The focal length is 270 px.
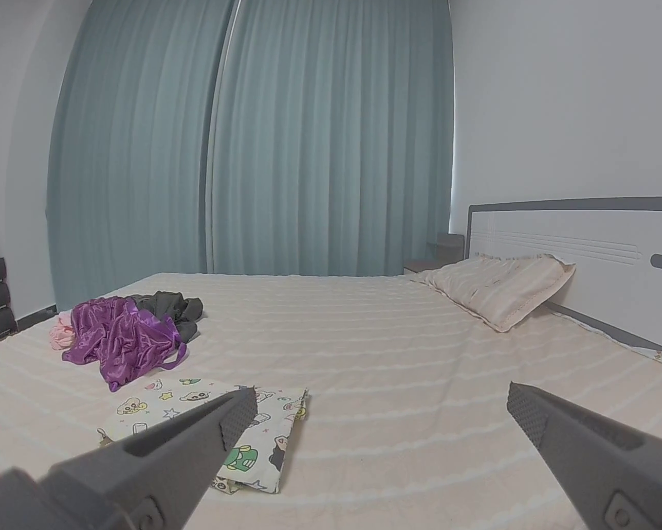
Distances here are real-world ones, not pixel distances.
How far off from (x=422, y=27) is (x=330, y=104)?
3.449 ft

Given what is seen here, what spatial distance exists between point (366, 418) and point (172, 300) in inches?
25.95

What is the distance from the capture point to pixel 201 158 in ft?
5.561

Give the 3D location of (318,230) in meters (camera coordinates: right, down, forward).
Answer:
(-0.085, -0.235, 1.819)

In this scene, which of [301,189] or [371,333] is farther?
[301,189]

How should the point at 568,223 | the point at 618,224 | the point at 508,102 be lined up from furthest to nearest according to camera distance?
the point at 508,102 → the point at 568,223 → the point at 618,224

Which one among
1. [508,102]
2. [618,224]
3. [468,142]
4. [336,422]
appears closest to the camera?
[336,422]

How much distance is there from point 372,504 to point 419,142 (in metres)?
2.006

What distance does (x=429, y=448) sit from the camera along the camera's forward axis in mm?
320

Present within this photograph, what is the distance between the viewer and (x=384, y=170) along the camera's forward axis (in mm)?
1771

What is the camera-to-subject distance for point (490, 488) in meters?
0.238

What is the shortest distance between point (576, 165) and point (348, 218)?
1.373 meters

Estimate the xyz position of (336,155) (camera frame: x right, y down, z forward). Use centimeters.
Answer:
(2.3, -74.7, 174.4)

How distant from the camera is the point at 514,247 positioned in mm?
1109

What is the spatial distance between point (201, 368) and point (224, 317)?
32.9 cm

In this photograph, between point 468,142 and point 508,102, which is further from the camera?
point 468,142

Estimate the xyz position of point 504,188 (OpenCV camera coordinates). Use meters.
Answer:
(0.910, -0.411, 1.191)

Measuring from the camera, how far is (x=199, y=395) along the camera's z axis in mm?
419

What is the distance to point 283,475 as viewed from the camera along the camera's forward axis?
11.76 inches

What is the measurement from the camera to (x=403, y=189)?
1.824 meters

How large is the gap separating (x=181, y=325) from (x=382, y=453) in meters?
0.622

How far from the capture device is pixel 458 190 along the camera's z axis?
1.717 m
